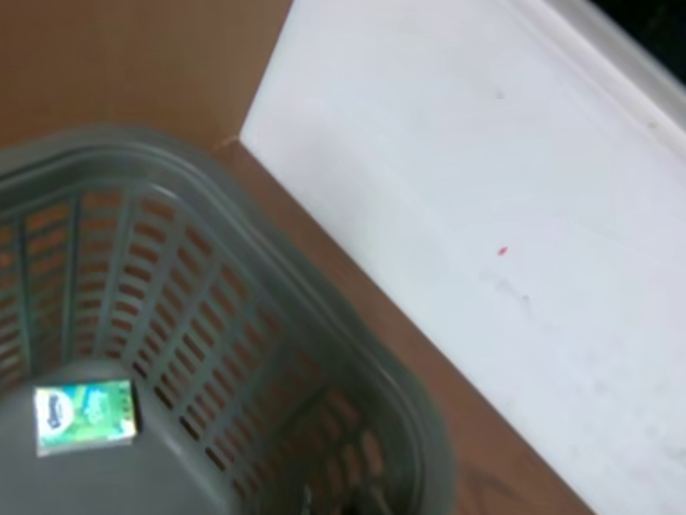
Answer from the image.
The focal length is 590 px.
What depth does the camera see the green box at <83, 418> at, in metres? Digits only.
0.484
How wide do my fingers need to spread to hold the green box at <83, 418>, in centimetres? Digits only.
7.7
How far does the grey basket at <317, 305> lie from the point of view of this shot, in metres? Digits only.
0.348
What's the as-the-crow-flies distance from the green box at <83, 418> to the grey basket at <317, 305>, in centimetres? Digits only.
25.6
